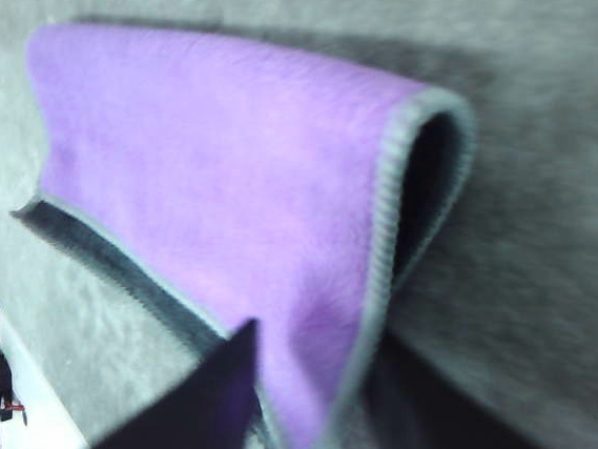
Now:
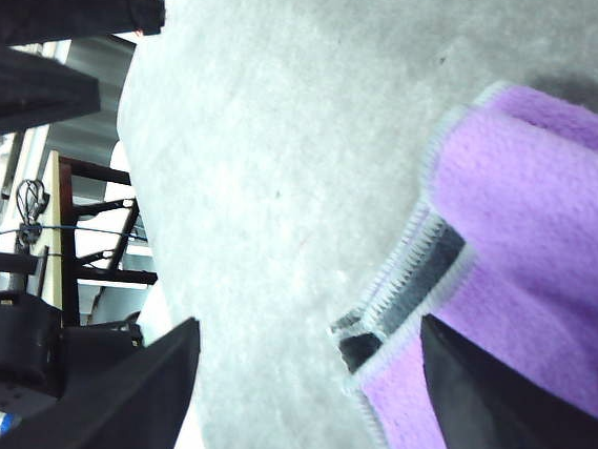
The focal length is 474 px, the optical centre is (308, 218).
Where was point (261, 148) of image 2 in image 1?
[7, 150]
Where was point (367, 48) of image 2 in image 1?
[25, 47]
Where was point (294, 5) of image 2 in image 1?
out of view
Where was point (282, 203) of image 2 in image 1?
[25, 177]
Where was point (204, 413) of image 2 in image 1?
[41, 360]
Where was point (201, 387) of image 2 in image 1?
[34, 345]
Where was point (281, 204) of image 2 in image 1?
[25, 178]
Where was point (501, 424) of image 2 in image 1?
on the gripper
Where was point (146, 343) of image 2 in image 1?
[6, 356]
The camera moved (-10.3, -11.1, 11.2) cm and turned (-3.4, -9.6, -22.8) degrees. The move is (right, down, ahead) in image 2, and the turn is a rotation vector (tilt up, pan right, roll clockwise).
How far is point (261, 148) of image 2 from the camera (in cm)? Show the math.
In image 1: (7, 150)
Lens distortion: small
With the camera's turn undone = (7, 150) rotated by (3.4, 9.6, 22.8) degrees = (153, 38)
Shift in y = 38 - 148 = -110 px
Pixels from centre = 38 - 218 = -180 px
Depth = (focal length * move down - pixels from centre * move ahead) / shift = (474 * (-11.1) - (-180) * 11.2) / (-110) = (-5261.4 - (-2016)) / (-110) = -3245.4 / (-110) = 29.5 cm
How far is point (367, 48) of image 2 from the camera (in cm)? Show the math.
In image 1: (25, 47)
Lens distortion: small
With the camera's turn undone = (25, 47) rotated by (3.4, 9.6, 22.8) degrees = (203, -50)
Shift in x = 203 - 367 = -164 px
Pixels from centre = 203 - 308 = -105 px
Depth = (focal length * move right - pixels from centre * move ahead) / shift = (474 * (-10.3) - (-105) * 11.2) / (-164) = (-4882.2 - (-1176)) / (-164) = -3706.2 / (-164) = 22.6 cm
